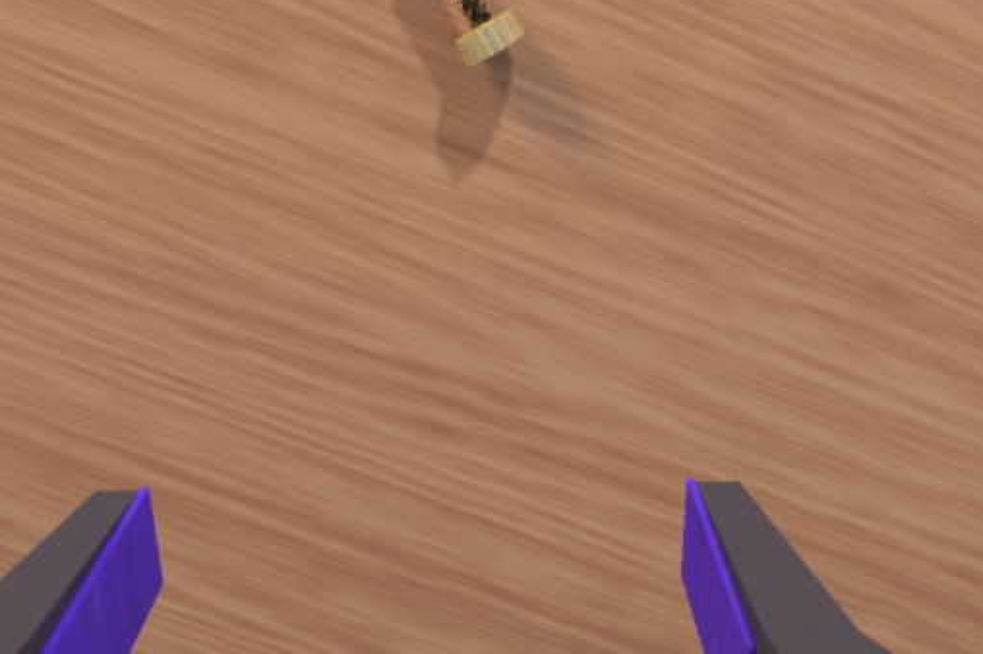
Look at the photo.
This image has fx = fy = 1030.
tool-frame planar TCP move to the bolt: 0.3 inches to the right / 2.3 inches up.
tool-frame planar TCP move to the spot at 649,653: 2.1 inches to the right / 4.5 inches down.
tool-frame planar TCP move to the spot at 14,157: 4.0 inches to the left / 1.1 inches up.
gripper lateral delta to the spot at 237,500: 2.2 inches to the left.
